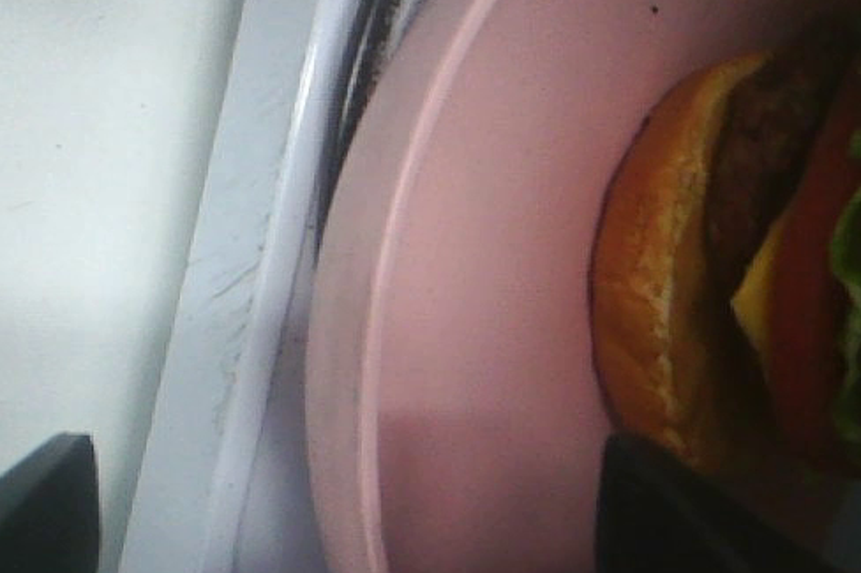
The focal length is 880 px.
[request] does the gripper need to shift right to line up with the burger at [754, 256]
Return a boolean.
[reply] true
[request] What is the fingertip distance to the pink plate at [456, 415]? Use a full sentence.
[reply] The distance from the fingertips to the pink plate at [456, 415] is 2.9 inches.
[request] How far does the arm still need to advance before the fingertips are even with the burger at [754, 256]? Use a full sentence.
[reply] The along-axis distance from the fingertips to the burger at [754, 256] works out to 2.4 inches.
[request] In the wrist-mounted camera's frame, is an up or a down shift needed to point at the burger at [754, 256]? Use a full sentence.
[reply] In this camera frame, the fingers aim at the burger at [754, 256] once they move up.
